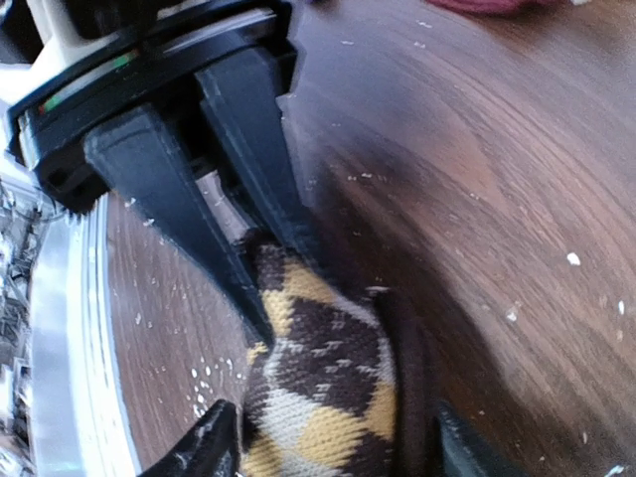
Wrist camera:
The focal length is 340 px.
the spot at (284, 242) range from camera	9 cm
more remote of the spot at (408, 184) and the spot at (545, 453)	the spot at (408, 184)
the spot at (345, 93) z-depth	16 cm
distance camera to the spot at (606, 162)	8 cm
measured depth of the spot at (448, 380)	9 cm
